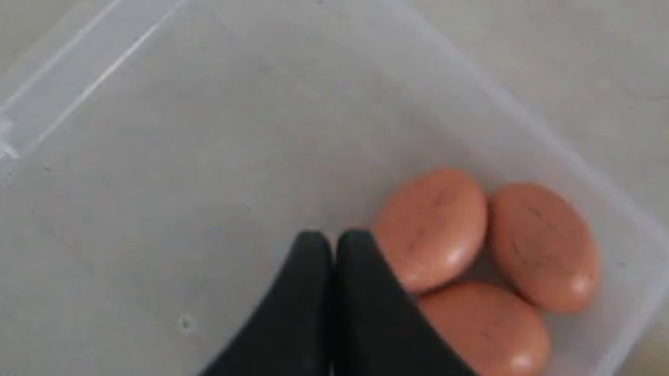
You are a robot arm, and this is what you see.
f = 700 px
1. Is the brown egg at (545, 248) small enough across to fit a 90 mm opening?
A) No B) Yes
B
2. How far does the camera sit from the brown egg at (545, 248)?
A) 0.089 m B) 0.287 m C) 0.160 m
B
